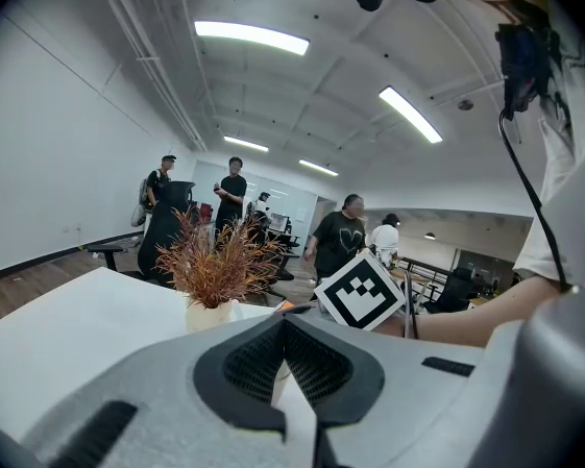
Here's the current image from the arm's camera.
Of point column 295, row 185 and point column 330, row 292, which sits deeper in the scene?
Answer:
point column 295, row 185
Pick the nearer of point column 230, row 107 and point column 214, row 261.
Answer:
point column 214, row 261
